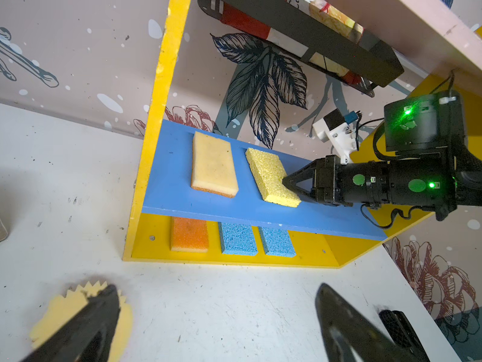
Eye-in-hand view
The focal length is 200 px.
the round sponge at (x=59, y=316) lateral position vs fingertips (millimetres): 181 to the left
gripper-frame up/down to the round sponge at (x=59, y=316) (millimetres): 156 down
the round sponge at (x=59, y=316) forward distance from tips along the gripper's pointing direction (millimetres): 85
